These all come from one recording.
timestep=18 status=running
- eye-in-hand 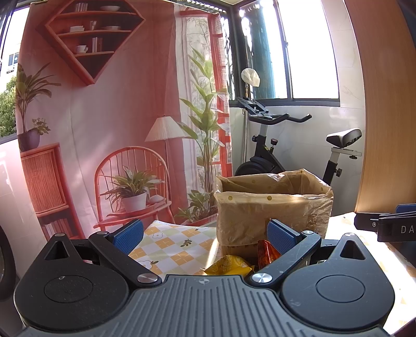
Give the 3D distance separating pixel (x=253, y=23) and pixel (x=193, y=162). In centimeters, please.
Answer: 167.9 centimetres
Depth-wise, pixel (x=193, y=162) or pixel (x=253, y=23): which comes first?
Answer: pixel (x=193, y=162)
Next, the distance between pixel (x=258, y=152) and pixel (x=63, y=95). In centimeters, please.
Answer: 130.9 centimetres
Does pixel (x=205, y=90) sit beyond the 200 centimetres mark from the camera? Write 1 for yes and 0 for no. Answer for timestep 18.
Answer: 0
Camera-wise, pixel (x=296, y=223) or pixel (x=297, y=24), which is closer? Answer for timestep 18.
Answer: pixel (x=296, y=223)
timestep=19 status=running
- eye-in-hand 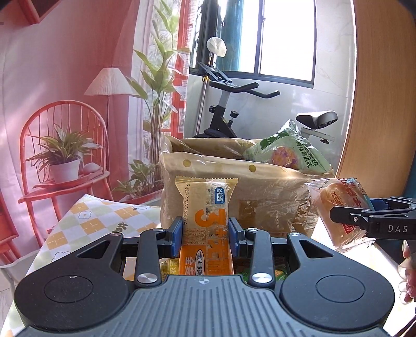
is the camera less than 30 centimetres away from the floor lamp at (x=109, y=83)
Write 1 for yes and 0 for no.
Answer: 0
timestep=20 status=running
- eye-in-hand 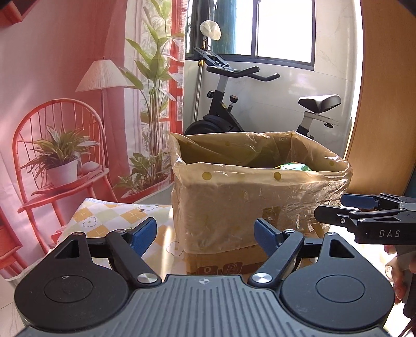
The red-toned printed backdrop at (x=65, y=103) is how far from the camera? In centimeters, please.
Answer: 52.5 centimetres
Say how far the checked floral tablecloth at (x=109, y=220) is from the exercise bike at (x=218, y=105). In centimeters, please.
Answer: 98.5 centimetres
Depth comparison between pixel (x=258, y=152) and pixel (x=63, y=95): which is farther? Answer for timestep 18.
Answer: pixel (x=258, y=152)
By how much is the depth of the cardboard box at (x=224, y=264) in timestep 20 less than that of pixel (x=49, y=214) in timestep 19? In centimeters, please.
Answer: 31.6 centimetres
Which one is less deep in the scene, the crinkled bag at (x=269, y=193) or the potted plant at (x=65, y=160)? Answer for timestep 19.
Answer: the crinkled bag
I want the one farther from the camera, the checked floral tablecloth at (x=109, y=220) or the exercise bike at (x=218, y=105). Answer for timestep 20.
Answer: the exercise bike
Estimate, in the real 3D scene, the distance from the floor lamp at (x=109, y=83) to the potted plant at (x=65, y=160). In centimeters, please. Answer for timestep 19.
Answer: 36.5 centimetres
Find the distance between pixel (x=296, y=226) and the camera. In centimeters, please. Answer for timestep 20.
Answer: 28.4 centimetres
